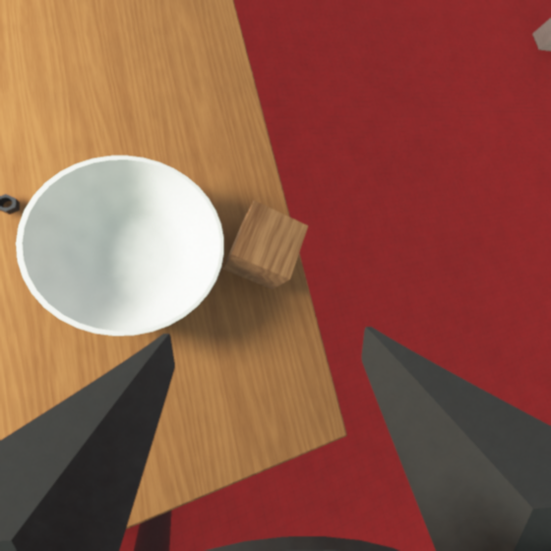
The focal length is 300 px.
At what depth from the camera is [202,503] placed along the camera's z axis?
3.399ft

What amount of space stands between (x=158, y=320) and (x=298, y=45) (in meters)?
1.867

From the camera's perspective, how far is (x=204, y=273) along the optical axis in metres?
0.252

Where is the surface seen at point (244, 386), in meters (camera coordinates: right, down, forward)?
(-0.027, 0.097, 0.265)

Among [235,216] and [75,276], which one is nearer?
[75,276]

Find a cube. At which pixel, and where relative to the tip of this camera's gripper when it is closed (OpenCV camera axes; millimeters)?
(266, 246), offset (-5, -55, 108)

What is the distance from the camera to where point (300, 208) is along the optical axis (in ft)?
4.574

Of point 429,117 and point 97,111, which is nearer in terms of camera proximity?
point 97,111

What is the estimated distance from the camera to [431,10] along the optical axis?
200.6 cm

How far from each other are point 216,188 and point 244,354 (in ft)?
0.530

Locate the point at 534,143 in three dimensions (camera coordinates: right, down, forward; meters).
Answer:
(1.758, -0.897, 2.041)

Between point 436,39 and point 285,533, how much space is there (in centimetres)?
280.4

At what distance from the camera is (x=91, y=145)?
0.269m

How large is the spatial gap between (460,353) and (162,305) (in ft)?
5.405

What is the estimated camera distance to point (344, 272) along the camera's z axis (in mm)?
1393

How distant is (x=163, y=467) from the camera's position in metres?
0.235

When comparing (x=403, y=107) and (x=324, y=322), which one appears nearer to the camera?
(x=324, y=322)

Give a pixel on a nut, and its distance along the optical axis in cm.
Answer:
(14, 205), 23.5 cm

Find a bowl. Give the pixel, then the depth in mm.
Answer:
(120,245), 255 mm

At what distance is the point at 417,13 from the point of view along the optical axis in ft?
6.416
